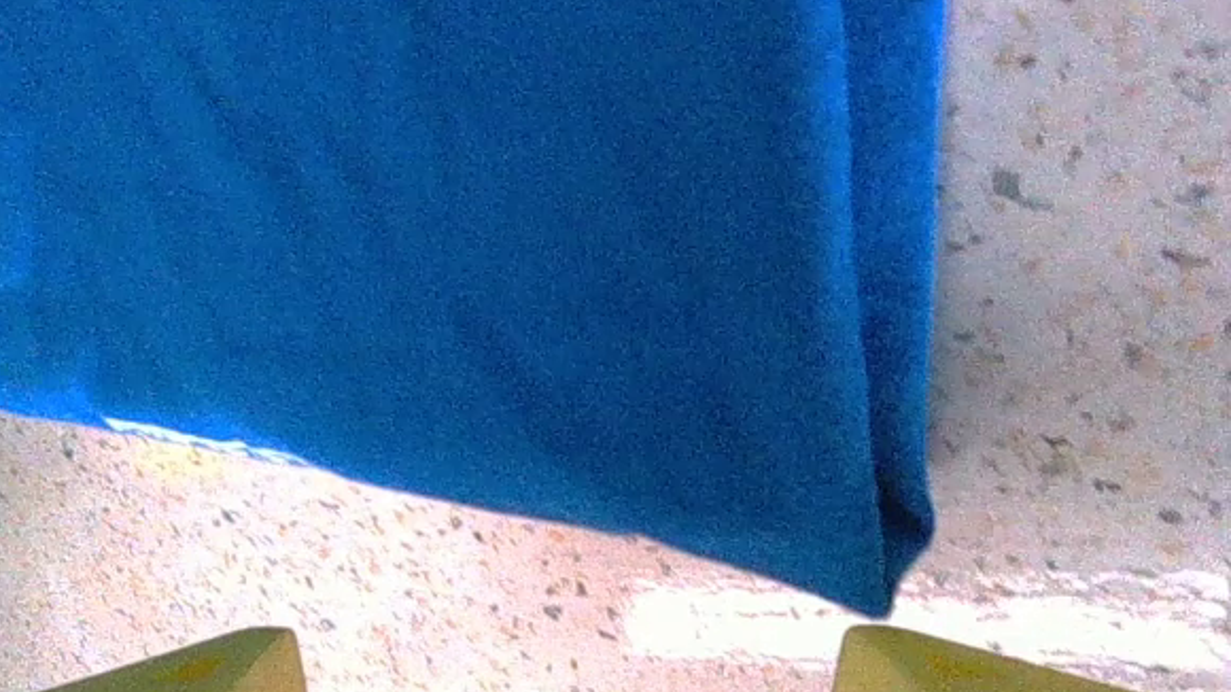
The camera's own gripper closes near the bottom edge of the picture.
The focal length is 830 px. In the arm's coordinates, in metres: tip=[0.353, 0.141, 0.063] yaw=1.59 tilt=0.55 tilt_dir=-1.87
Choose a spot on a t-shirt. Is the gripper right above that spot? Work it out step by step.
T-shirt: at (406, 160)
Going straight down, the gripper lands at: (712, 503)
Offset right in the image ≈ -0.058 m
Offset up in the image ≈ 0.052 m
Image right, in the arm's axes = (cos(yaw), sin(yaw)) = (cos(1.59), sin(1.59)) = (-0.019, 1.000)
Image up, in the arm's axes = (-sin(yaw), cos(yaw)) = (-1.000, -0.019)
Move = offset right × image right + offset up × image up = -0.058 × (-0.019, 1.000) + 0.052 × (-1.000, -0.019) = (-0.051, -0.059) m
Goal = tip + move = (0.353, 0.141) + (-0.051, -0.059) = (0.302, 0.082) m
Length of the move = √((-0.051)² + (-0.059)²) = 0.078 m
Lined up (within 0.02 m)? 0.078 ≥ 0.02, so no
